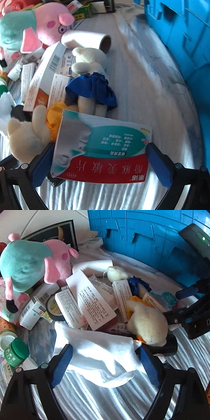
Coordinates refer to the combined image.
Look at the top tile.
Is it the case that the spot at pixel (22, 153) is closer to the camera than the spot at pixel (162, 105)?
Yes.

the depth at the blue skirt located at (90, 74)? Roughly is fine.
5 inches.

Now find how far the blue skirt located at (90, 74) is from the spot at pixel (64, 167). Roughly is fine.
approx 4 inches

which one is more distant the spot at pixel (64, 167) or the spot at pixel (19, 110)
The spot at pixel (19, 110) is the more distant one.

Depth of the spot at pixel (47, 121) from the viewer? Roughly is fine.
It's roughly 4 inches from the lens.

